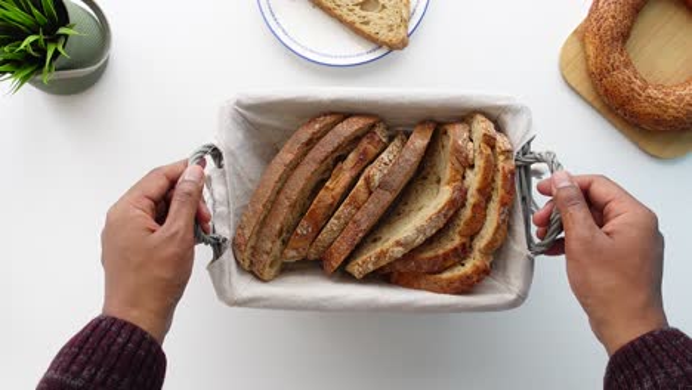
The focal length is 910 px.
Length of the bread basket seen at (345, 293) (centimetres)?
32.6 centimetres

What is the real-world size of the slice of bread seen at (302, 192) at its longest (centimetres)?
17.2 centimetres

